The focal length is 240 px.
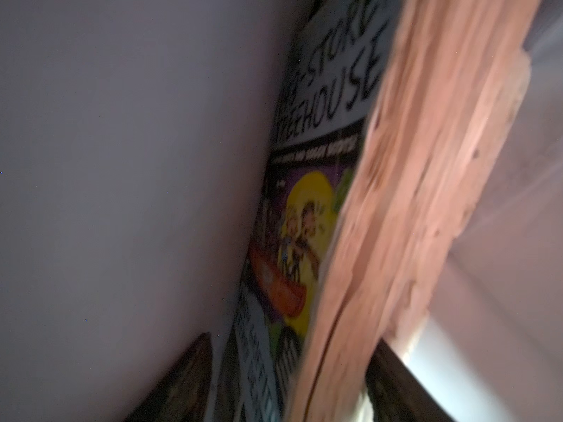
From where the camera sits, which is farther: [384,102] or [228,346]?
[228,346]

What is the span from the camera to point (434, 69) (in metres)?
0.057

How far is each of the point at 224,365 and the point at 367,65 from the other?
0.127 meters

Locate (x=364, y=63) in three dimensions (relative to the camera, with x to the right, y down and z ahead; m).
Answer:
(0.022, -0.037, 0.062)

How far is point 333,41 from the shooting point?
0.077 m

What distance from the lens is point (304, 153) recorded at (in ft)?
0.267

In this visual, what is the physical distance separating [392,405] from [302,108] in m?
0.097

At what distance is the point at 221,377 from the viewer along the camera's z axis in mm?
115

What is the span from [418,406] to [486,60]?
0.086 metres

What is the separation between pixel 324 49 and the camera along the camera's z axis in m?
0.081

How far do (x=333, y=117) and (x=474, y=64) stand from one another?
3.7 cm

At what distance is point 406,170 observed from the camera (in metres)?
0.062

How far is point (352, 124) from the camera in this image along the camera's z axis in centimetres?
6.2

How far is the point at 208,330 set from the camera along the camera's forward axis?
0.098 metres

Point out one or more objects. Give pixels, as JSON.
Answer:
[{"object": "book", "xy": [293, 234]}]

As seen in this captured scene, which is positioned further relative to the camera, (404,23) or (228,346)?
(228,346)

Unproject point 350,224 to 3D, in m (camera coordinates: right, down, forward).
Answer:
(0.018, 0.003, 0.061)
